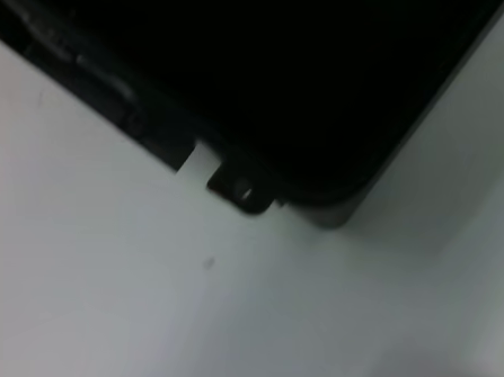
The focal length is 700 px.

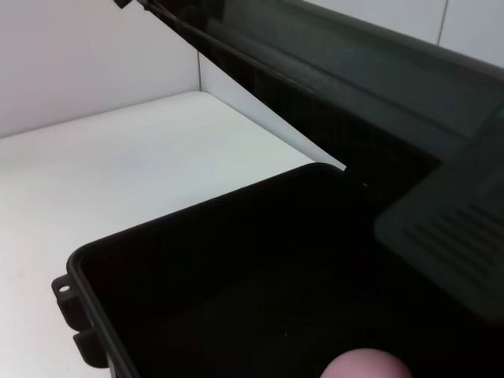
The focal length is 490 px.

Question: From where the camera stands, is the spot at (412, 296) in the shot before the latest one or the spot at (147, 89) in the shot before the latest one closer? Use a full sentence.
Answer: Comparing the spot at (412, 296) in the shot before the latest one and the spot at (147, 89) in the shot before the latest one, the smaller distance from the camera belongs to the spot at (147, 89) in the shot before the latest one.

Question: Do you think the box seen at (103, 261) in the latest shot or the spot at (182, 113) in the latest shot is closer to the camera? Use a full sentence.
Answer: For the box seen at (103, 261) in the latest shot versus the spot at (182, 113) in the latest shot, closer to the camera is the box seen at (103, 261) in the latest shot.

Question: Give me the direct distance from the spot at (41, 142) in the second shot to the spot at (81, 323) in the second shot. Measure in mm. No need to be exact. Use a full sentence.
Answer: distance from the spot at (41, 142) in the second shot to the spot at (81, 323) in the second shot is roughly 363 mm

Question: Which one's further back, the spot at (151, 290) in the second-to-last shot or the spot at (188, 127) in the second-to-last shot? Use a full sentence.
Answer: Looking at the spot at (151, 290) in the second-to-last shot and the spot at (188, 127) in the second-to-last shot, the one further back is the spot at (151, 290) in the second-to-last shot.

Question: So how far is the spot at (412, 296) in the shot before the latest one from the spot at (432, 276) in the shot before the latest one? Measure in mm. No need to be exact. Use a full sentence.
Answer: Measured in 3D, the distance from the spot at (412, 296) in the shot before the latest one to the spot at (432, 276) in the shot before the latest one is 12 mm.

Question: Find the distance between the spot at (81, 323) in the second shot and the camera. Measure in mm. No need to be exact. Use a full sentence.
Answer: The camera depth at the spot at (81, 323) in the second shot is 291 mm.

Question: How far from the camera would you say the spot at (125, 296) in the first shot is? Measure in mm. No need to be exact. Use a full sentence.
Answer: The spot at (125, 296) in the first shot is at a depth of 305 mm.

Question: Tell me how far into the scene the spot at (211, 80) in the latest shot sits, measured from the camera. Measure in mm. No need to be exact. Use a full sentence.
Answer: The spot at (211, 80) in the latest shot has a depth from the camera of 745 mm.

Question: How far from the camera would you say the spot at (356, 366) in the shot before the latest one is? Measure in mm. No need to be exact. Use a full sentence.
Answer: The distance between the camera and the spot at (356, 366) in the shot before the latest one comes out to 290 mm.

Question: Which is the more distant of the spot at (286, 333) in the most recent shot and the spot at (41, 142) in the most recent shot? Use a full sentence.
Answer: Between the spot at (286, 333) in the most recent shot and the spot at (41, 142) in the most recent shot, the greater distance from the camera belongs to the spot at (41, 142) in the most recent shot.

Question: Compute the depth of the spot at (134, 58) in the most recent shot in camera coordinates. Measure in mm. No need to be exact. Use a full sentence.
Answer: The camera is separated from the spot at (134, 58) in the most recent shot by 676 mm.

